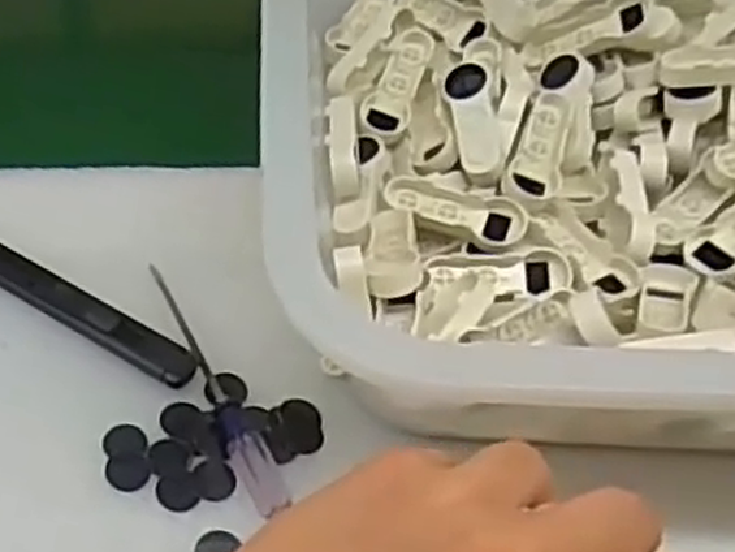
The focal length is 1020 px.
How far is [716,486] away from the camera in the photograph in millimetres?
381

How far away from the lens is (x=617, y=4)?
1.414ft

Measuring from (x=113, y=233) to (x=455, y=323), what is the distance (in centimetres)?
14.5

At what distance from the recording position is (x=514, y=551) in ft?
0.774

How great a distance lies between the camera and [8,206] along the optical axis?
1.297 feet

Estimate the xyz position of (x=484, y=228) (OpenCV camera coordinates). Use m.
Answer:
(0.039, -0.017, 0.394)

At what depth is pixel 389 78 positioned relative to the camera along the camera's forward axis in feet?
1.377

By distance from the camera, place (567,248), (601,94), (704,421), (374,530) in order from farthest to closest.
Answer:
(601,94) > (567,248) > (704,421) > (374,530)

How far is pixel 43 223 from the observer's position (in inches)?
15.53

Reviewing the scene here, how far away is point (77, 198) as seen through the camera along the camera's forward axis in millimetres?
410

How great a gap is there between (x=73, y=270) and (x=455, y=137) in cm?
15.3

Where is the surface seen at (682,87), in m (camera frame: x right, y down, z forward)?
(0.113, -0.071, 0.427)

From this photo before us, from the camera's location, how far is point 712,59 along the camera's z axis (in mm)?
423

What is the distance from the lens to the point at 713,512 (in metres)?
0.377

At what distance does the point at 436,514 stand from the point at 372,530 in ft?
0.049

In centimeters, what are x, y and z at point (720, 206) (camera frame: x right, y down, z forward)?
(11.8, -2.4, 39.8)

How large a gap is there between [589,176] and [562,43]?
63mm

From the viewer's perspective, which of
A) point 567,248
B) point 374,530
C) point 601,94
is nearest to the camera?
point 374,530

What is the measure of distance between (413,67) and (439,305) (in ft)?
0.382

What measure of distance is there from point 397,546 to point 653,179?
21.1 centimetres

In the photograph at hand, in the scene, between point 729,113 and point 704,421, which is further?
point 729,113

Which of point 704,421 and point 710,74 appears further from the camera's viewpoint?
point 710,74

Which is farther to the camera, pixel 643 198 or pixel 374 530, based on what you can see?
pixel 643 198
